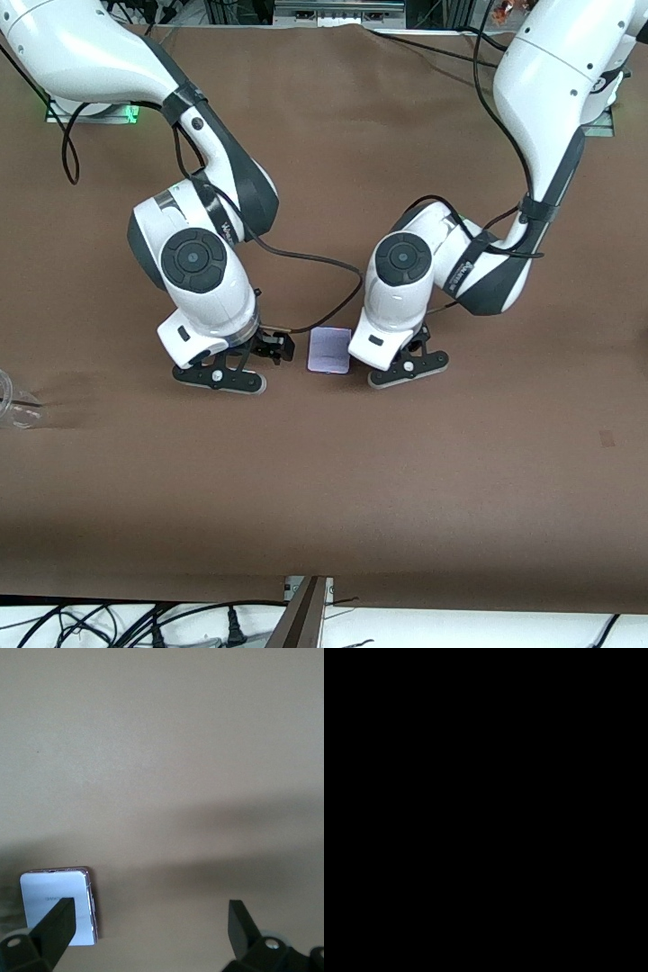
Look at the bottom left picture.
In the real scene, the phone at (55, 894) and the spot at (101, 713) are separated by 19.6 cm, point to point.
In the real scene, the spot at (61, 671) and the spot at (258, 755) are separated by 21.9 cm, point to point.
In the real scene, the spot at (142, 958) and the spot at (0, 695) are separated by 32.6 cm, point to point.
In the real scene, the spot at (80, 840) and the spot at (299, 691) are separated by 27.3 cm, point to point.
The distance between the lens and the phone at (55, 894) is 27.9 cm.
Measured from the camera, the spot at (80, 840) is 28.8 cm away.
